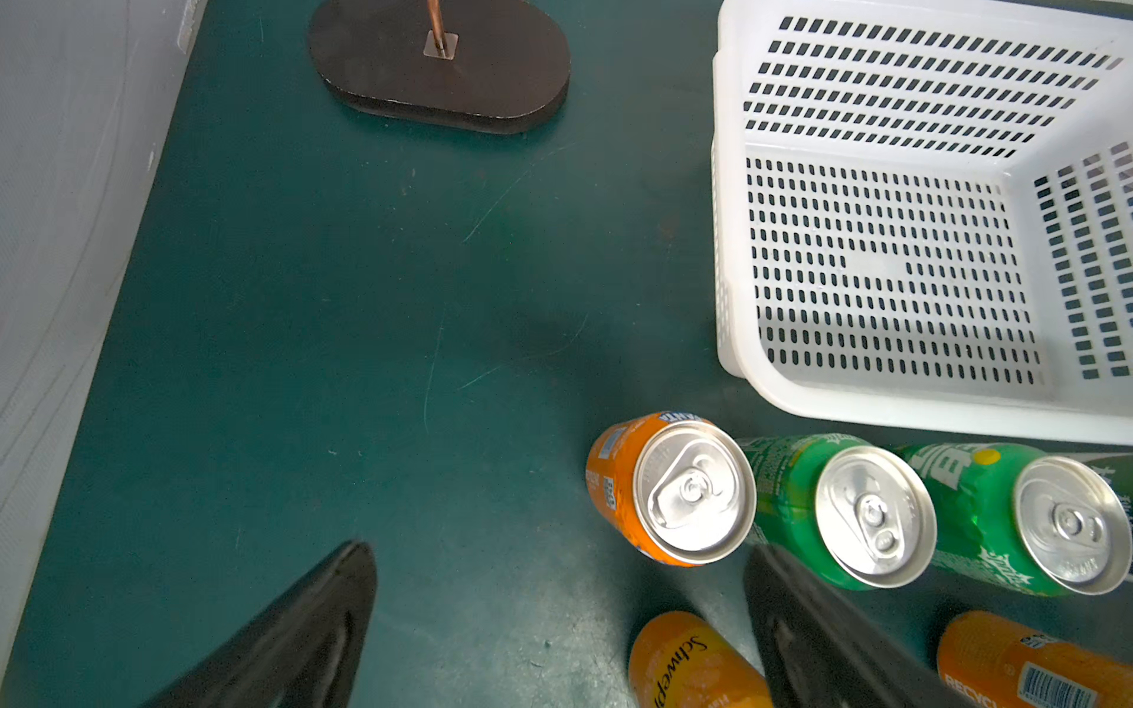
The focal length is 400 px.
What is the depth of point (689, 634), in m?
0.222
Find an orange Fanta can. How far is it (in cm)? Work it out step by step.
Pixel: (670, 482)
Endpoints: (624, 536), (726, 434)
Apparent size = √((726 − 624)² + (536 − 434)²) = 144 px
Real size ≈ 6.2 cm
Distance from the camera = focal length × real size ÷ apparent size = 400 × 6.2 ÷ 144 = 17.2 cm
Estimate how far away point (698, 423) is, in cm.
17.6
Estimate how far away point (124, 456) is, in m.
0.262
